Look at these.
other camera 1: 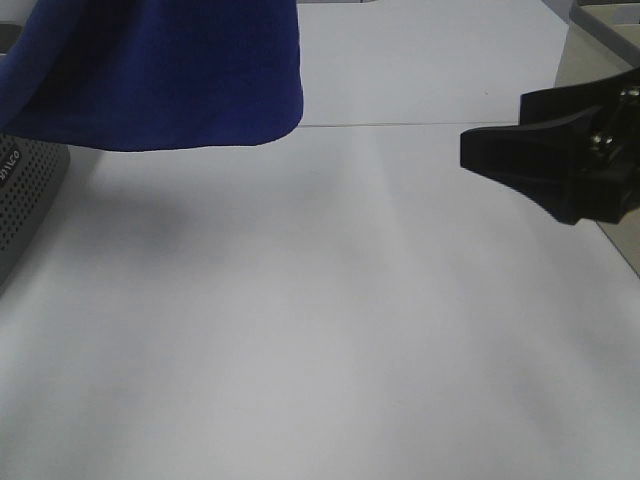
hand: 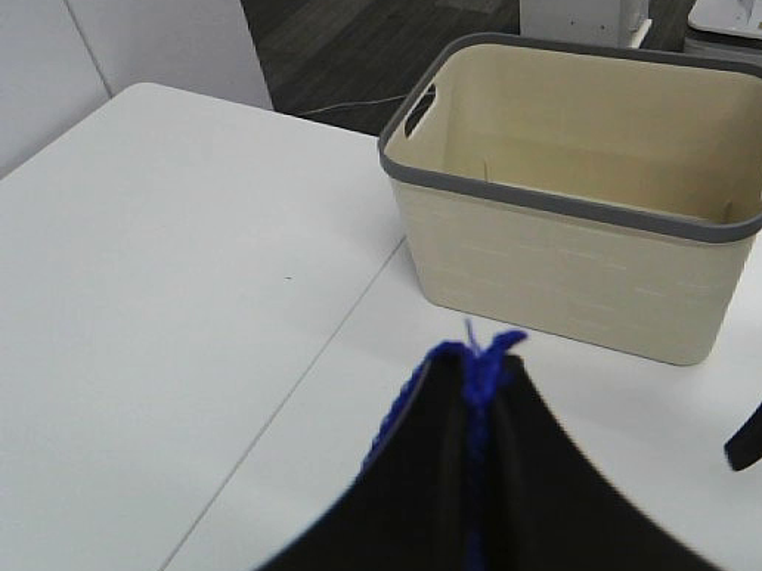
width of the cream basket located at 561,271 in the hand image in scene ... 35.6 cm
